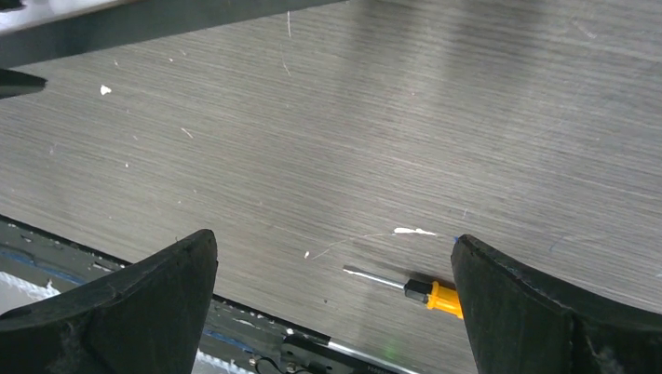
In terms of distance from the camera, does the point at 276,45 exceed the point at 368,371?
no
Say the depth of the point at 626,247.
I'd say 22.0 cm.
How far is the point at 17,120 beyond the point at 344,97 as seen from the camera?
The point at 17,120 is 10.7 cm farther back.
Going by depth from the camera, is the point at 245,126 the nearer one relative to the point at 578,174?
no
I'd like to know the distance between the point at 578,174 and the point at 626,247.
Around 5.6 cm.
